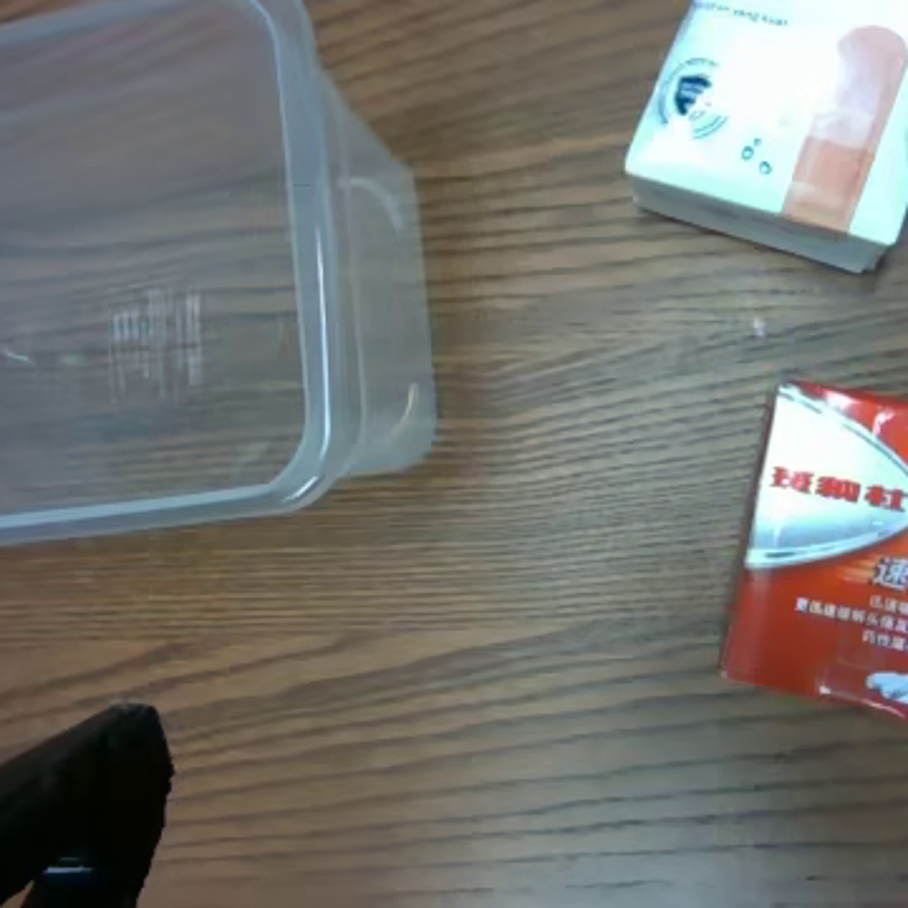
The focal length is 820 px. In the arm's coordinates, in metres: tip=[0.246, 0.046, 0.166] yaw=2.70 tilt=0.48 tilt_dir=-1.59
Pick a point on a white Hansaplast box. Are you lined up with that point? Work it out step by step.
White Hansaplast box: at (785, 127)
Where the gripper would land: (659, 560)
Offset right in the picture ≈ 0.036 m
Offset up in the picture ≈ 0.124 m
Picture right, in the arm's axes = (cos(yaw), sin(yaw)) = (cos(2.70), sin(2.70)) = (-0.904, 0.427)
Picture up, in the arm's axes = (-sin(yaw), cos(yaw)) = (-0.427, -0.904)
Move = offset right * picture right + offset up * picture up = 0.036 * (-0.904, 0.427) + 0.124 * (-0.427, -0.904) = (-0.085, -0.097) m
Goal = tip + move = (0.246, 0.046) + (-0.085, -0.097) = (0.161, -0.051) m
Length of the move = sqrt((-0.085)^2 + (-0.097)^2) = 0.129 m
Lined up (within 0.02 m)? 0.129 >= 0.02, so no
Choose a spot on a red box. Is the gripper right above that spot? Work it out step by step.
Red box: at (896, 480)
Where the gripper would land: (659, 560)
Offset right in the picture ≈ 0.066 m
Offset up in the picture ≈ 0.028 m
Picture right, in the arm's axes = (cos(yaw), sin(yaw)) = (cos(2.70), sin(2.70)) = (-0.904, 0.427)
Picture up, in the arm's axes = (-sin(yaw), cos(yaw)) = (-0.427, -0.904)
Move = offset right * picture right + offset up * picture up = 0.066 * (-0.904, 0.427) + 0.028 * (-0.427, -0.904) = (-0.072, 0.003) m
Goal = tip + move = (0.246, 0.046) + (-0.072, 0.003) = (0.174, 0.049) m
Length of the move = sqrt((-0.072)^2 + 0.003^2) = 0.072 m
Lined up (within 0.02 m)? 0.072 >= 0.02, so no
